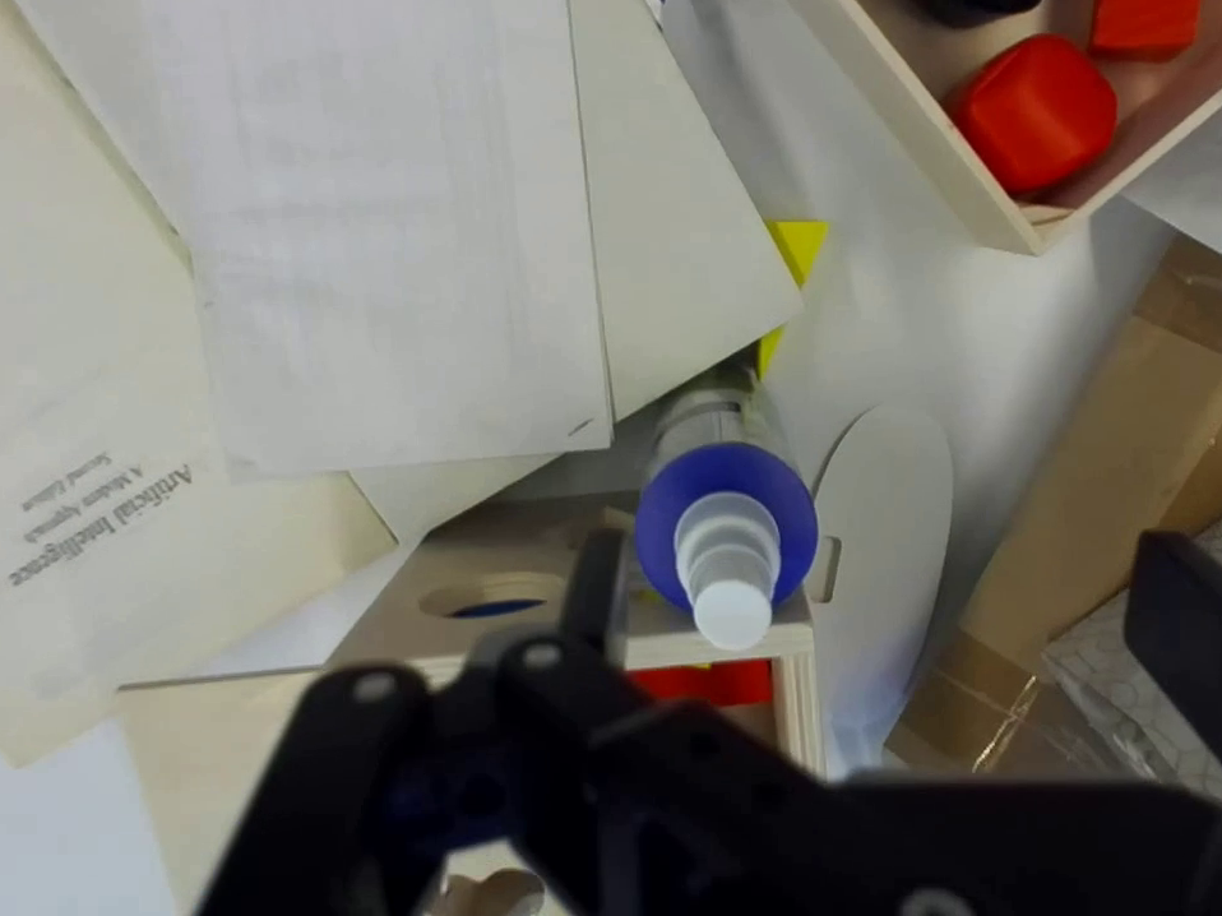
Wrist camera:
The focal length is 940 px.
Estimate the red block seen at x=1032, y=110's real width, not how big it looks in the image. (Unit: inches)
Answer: Best guess: 2 inches.
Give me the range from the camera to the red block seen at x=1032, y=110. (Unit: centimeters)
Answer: 32 centimeters or so.
